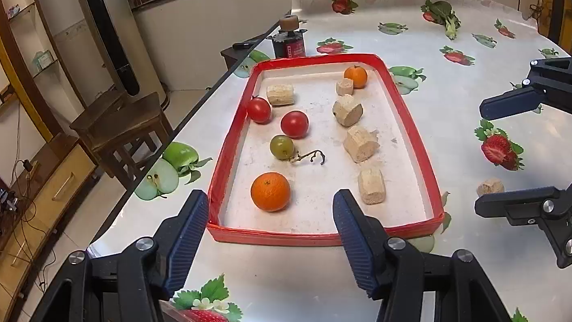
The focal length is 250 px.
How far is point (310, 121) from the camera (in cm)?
31.7
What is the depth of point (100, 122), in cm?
112.5
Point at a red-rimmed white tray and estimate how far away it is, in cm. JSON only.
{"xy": [226, 144], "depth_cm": 27.3}
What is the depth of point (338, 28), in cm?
57.1
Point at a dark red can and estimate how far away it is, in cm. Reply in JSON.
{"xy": [289, 42], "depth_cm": 41.8}
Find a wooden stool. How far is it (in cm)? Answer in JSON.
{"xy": [121, 127], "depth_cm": 99.6}
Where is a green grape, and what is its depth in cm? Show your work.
Pixel: (282, 147)
Edges: (269, 147), (294, 147)
Span in the image = 294 − 269 = 25 px
Actual span ≈ 2.7 cm
Distance = focal length × actual span / span in the image = 250 × 2.7 / 25 = 27.0 cm
